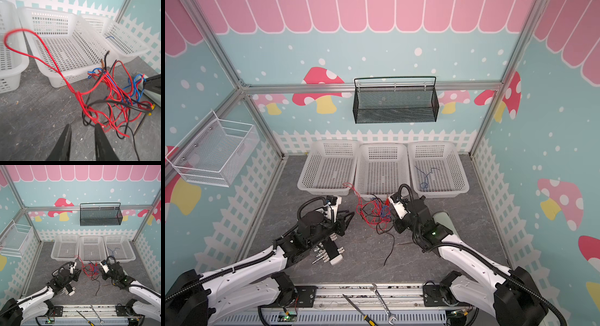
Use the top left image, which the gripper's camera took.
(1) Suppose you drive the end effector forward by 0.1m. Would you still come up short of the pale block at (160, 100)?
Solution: Yep
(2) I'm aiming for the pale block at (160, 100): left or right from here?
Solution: Right
